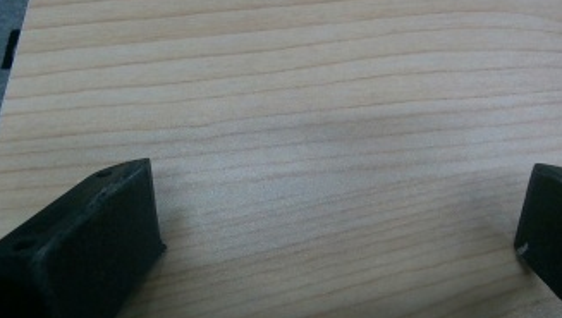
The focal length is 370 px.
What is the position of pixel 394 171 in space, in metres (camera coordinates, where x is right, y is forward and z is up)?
(0.032, 0.103, -0.003)

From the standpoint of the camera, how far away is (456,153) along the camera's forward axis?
0.343 ft

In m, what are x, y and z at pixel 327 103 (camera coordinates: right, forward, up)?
(0.014, 0.114, 0.017)

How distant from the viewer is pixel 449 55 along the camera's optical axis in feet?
0.392

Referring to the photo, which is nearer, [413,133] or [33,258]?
[33,258]

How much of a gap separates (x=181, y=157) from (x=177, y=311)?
0.041 meters

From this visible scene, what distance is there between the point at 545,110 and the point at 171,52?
12.0 cm

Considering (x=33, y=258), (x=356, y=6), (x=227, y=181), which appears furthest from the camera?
(x=356, y=6)

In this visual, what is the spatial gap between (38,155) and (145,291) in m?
0.052

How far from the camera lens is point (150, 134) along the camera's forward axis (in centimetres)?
11.2

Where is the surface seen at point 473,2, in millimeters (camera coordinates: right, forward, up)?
(69, 129, 56)

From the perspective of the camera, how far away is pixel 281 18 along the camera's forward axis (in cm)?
13.0

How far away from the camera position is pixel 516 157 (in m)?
0.103

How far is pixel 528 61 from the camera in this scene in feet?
0.386

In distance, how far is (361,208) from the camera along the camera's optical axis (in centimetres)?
9.9

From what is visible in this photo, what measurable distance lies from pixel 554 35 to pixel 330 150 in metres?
0.090

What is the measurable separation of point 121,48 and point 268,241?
8.2cm

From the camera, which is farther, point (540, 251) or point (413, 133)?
point (413, 133)

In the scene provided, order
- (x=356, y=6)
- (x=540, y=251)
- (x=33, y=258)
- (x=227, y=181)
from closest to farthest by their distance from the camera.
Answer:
1. (x=33, y=258)
2. (x=540, y=251)
3. (x=227, y=181)
4. (x=356, y=6)

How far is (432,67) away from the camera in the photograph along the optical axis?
4.64 inches

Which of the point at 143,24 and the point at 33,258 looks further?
the point at 143,24

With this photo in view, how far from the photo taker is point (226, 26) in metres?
0.129

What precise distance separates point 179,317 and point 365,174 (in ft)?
0.196
